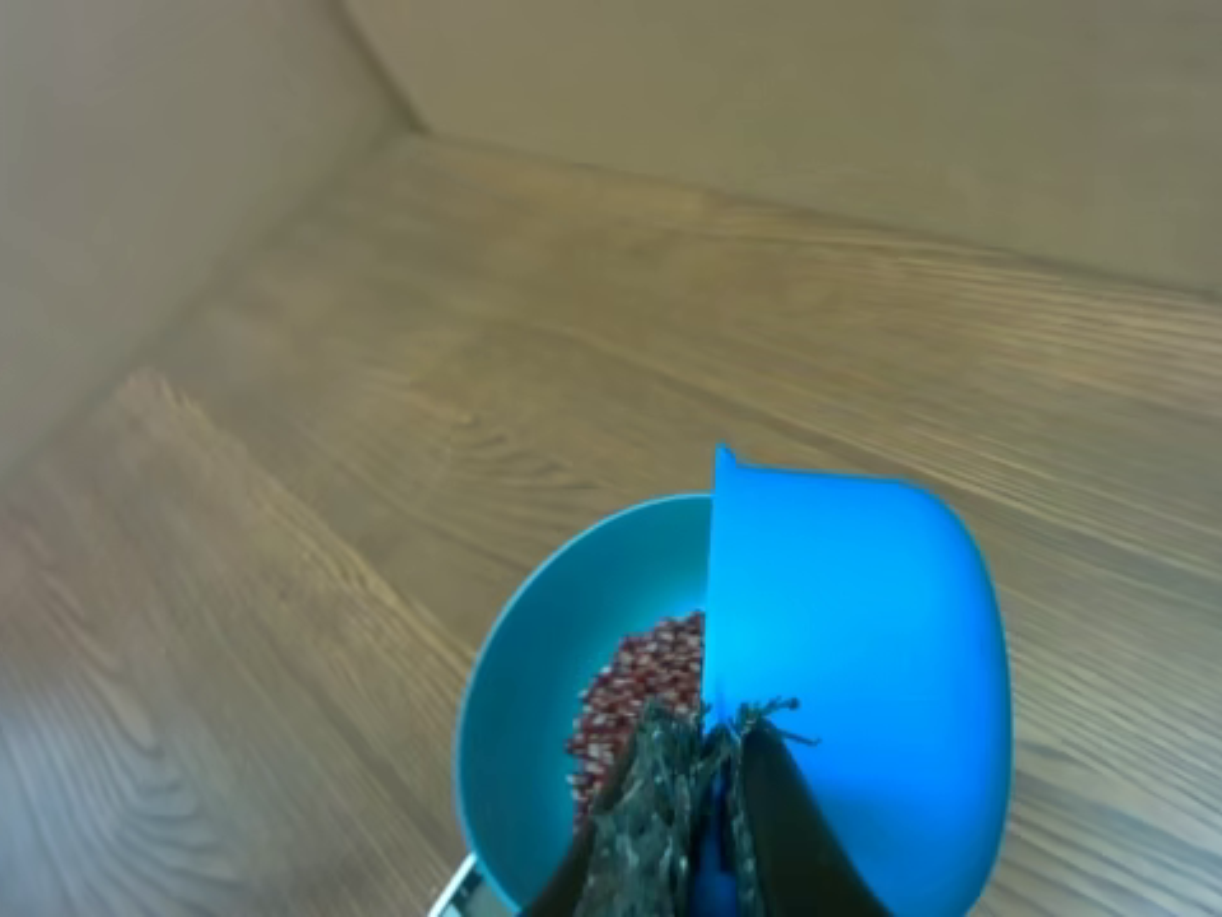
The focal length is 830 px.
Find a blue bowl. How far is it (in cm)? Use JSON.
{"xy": [625, 576], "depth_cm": 37.1}
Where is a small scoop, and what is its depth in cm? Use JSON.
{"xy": [851, 599], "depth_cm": 12.1}
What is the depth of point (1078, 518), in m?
0.395
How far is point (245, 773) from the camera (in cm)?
48.1
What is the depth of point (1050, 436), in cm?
42.7
